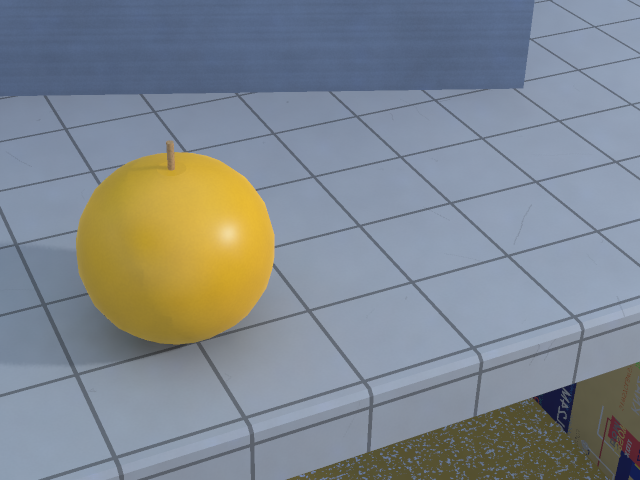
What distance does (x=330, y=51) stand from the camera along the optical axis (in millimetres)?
569

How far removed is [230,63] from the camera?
56.9cm

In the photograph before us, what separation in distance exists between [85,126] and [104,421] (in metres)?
0.210

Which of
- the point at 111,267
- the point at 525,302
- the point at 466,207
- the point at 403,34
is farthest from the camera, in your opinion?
the point at 403,34

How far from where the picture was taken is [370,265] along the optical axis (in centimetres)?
45.2

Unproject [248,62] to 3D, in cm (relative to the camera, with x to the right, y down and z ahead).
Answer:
(-3.6, -8.9, 57.0)

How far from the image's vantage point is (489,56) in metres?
0.577

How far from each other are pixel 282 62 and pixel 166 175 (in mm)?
204

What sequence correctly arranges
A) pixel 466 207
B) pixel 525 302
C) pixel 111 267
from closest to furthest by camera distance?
pixel 111 267
pixel 525 302
pixel 466 207

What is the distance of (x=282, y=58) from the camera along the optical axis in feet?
1.869

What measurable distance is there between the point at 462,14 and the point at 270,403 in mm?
260

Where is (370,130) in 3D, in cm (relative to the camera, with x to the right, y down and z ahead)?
(2.4, -5.3, 54.7)

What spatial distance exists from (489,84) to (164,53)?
0.545 feet

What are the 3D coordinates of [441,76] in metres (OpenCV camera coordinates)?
(0.062, -0.083, 0.581)

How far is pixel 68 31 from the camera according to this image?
0.554 meters

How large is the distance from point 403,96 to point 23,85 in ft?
0.625

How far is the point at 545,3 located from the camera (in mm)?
687

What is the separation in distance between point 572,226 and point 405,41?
145 mm

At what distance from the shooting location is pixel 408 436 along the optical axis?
0.410 meters

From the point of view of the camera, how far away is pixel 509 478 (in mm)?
1392

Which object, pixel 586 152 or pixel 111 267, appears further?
pixel 586 152

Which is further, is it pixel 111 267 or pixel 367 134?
pixel 367 134
